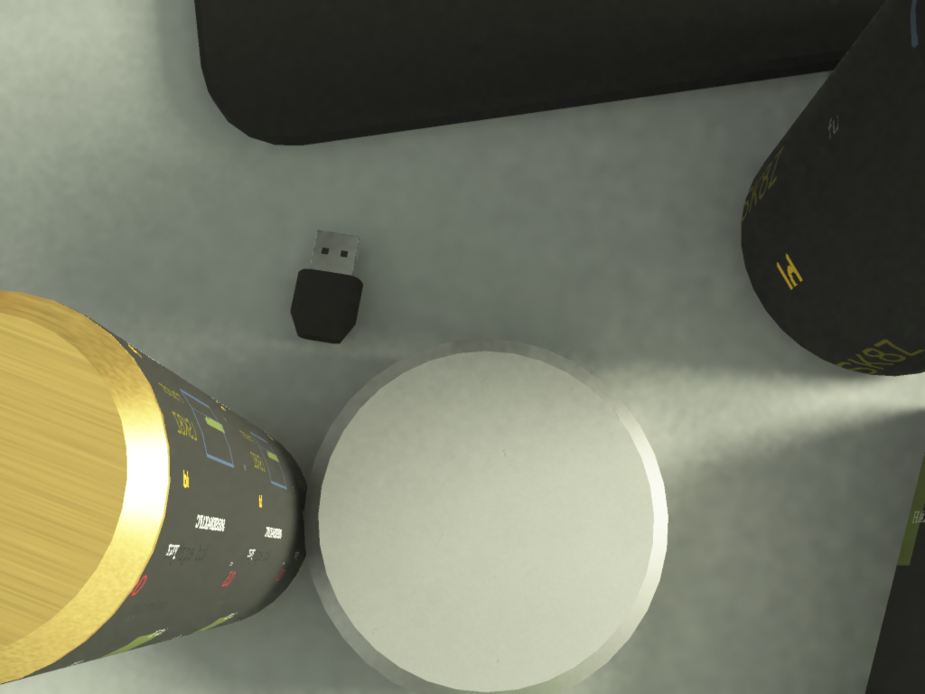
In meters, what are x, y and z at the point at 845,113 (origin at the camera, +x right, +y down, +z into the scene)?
(0.077, -0.047, 0.192)

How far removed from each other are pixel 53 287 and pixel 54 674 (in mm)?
103

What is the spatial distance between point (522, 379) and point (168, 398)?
0.10 meters

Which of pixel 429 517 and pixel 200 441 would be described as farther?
pixel 429 517

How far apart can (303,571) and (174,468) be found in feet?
0.42

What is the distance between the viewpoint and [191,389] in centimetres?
16.7

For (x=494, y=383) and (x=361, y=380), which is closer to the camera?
(x=494, y=383)

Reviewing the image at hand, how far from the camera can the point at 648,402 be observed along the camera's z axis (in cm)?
26.1

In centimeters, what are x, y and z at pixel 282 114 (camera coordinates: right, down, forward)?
(-5.0, -6.5, 26.9)

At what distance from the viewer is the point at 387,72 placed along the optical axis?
0.892ft

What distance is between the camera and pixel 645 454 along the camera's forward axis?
225 mm

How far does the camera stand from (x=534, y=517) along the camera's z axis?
220 mm

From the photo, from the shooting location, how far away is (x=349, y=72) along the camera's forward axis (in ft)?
0.89

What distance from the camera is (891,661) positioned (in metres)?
0.24

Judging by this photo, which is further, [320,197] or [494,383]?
[320,197]

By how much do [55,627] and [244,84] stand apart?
0.611 feet

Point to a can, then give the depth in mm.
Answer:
(126, 498), 124 mm

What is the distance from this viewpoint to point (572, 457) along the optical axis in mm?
223
